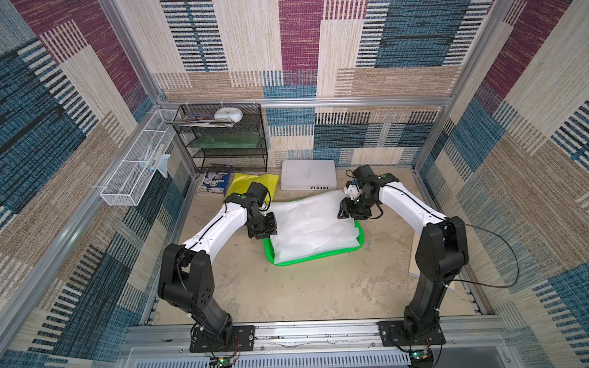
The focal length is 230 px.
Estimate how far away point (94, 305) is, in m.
0.646
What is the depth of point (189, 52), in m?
0.812
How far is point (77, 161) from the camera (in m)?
0.601
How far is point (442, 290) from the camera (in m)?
0.571
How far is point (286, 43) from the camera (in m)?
0.797
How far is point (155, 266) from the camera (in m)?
0.922
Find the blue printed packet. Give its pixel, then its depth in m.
(216, 182), 1.139 m
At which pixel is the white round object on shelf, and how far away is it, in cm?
(235, 114), 90.1 cm
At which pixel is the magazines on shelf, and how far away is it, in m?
(202, 119), 0.944 m
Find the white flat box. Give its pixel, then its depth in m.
(298, 174), 1.154 m
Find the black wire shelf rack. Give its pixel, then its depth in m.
(226, 137), 1.087 m
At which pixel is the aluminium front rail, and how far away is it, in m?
(325, 344), 0.739 m
